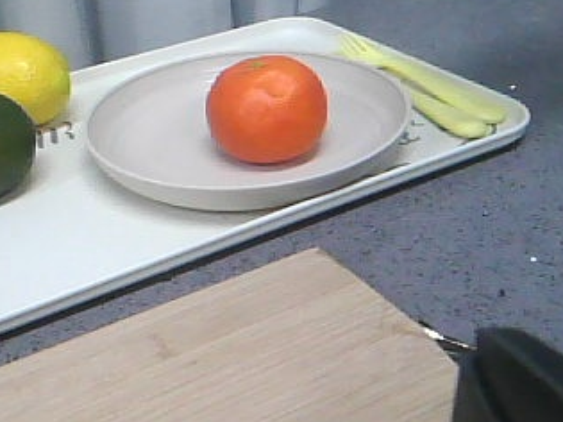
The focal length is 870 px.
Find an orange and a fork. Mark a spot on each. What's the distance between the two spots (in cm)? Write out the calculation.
Orange: pixel (267, 102), depth ≈ 48.5 cm
Fork: pixel (465, 115), depth ≈ 54.4 cm
Offset in the image plane ≈ 12.8 cm
Depth offset = 54.4 - 48.5 = 5.9 cm
Distance = sqrt(offset in the image plane^2 + depth offset^2) = sqrt(12.8^2 + 5.9^2) = 14.1 cm
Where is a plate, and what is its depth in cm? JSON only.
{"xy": [149, 135], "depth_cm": 57.9}
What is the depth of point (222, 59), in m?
0.627
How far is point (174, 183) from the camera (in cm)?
51.6
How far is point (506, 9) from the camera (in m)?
0.733
